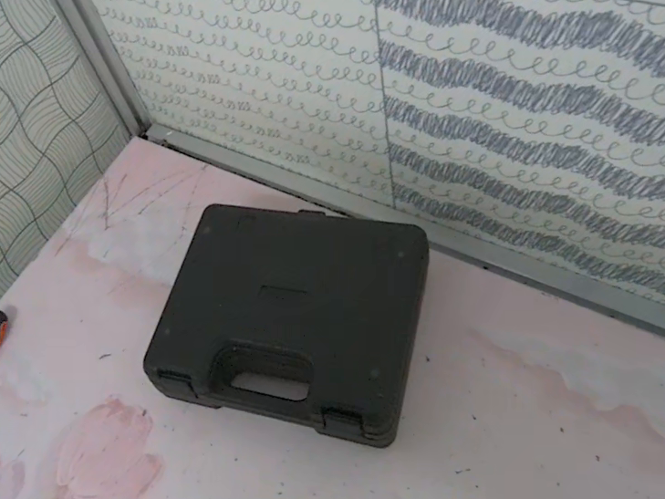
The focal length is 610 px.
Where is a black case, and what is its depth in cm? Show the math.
Location: (287, 319)
Edge pixels: (171, 291), (415, 340)
Span in pixels = √((415 − 171)² + (340 − 291)²) = 249 px
Actual span ≈ 23.2 cm
Depth = focal length × actual span ÷ span in pixels = 610 × 23.2 ÷ 249 = 56.8 cm
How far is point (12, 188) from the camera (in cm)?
75.1
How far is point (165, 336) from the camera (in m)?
0.570
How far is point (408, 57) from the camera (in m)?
0.506
